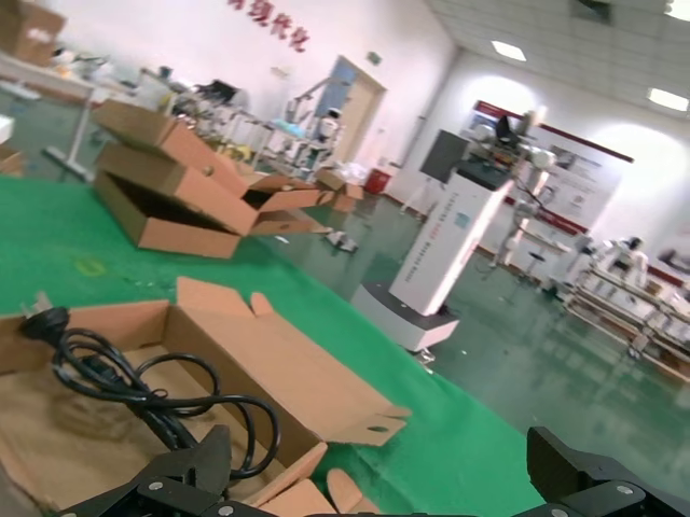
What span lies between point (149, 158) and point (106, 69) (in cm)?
260.8

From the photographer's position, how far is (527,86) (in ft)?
21.587

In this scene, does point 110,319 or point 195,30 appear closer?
point 110,319

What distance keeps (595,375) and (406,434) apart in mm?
4356

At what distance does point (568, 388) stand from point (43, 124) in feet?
16.562

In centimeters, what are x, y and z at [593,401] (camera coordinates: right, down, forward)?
(204.7, 116.7, 347.9)

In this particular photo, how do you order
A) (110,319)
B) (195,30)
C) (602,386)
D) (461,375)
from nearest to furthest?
(110,319), (461,375), (602,386), (195,30)

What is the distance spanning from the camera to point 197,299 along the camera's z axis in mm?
540

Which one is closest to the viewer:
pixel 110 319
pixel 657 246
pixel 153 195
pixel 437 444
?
pixel 110 319

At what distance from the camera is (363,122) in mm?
6617

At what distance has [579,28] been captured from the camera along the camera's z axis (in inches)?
199.62

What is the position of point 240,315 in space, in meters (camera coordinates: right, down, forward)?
(-0.156, 0.079, 0.620)

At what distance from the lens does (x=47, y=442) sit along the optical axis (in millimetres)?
325

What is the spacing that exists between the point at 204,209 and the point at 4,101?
172.92 inches

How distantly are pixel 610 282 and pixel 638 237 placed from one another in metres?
0.771

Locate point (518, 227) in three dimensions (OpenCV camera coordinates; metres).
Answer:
(1.069, -0.209, 2.640)

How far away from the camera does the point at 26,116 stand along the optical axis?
3628 mm

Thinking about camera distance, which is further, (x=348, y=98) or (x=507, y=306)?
(x=348, y=98)

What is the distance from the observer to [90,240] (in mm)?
632

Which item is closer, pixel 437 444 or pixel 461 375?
pixel 437 444

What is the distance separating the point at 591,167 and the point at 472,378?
4.843m

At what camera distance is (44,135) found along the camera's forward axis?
134.22 inches

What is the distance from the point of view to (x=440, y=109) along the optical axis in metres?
7.278
